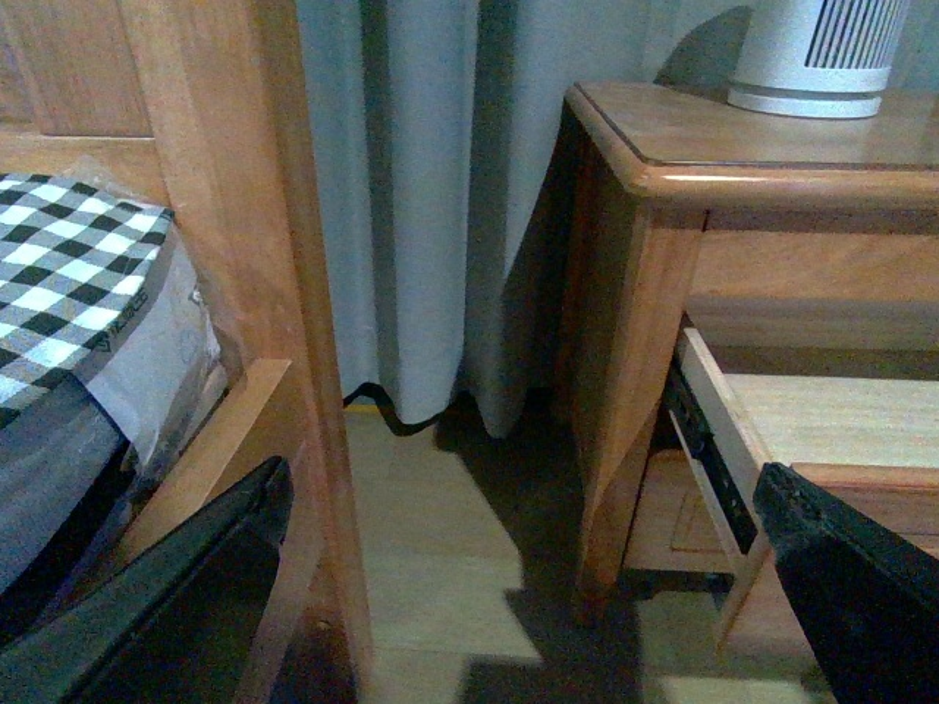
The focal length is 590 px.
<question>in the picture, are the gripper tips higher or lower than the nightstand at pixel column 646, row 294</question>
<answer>Lower.</answer>
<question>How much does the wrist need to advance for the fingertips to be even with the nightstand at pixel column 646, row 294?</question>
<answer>299 mm.</answer>
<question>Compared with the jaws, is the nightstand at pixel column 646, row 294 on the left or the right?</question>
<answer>Right.</answer>
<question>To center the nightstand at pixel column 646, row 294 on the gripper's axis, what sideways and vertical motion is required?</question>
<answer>115 mm right, then 95 mm down.</answer>
